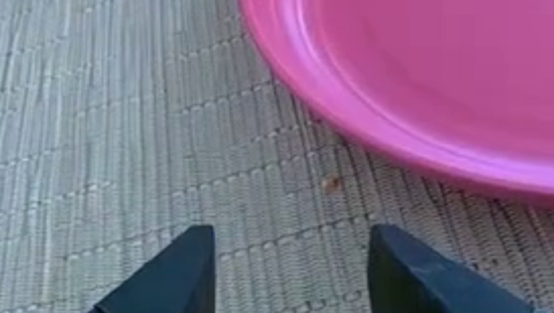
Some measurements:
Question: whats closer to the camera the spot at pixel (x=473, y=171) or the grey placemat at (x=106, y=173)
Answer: The spot at pixel (x=473, y=171) is closer.

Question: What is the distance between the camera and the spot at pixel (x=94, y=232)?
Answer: The camera is 19.1 cm from the spot at pixel (x=94, y=232).

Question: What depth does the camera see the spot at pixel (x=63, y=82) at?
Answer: The depth is 23.5 cm.

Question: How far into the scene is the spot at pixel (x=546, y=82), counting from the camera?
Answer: Close to 17.2 cm.

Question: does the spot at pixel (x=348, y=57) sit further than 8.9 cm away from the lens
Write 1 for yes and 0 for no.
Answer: 1

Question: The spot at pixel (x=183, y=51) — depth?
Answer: The depth is 22.6 cm.

